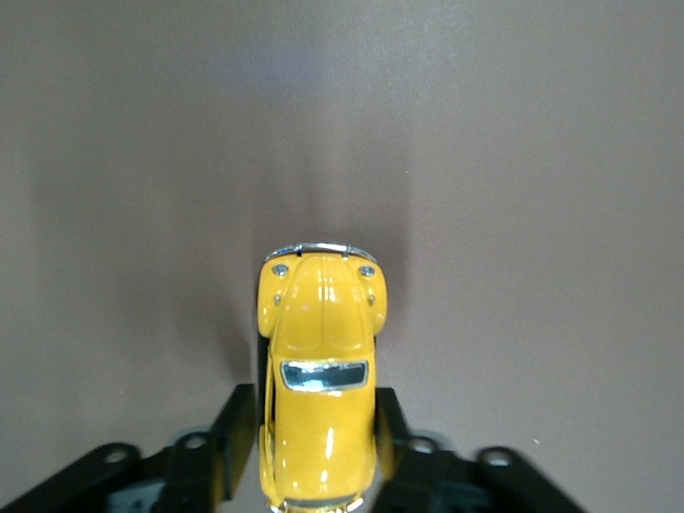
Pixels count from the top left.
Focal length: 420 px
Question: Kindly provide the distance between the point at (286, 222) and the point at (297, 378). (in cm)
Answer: 5.7 centimetres.

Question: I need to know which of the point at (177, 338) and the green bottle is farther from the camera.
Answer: Green bottle not found.

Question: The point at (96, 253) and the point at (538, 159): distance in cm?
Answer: 17.1 centimetres.

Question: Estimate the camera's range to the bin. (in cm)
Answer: Not in the image.

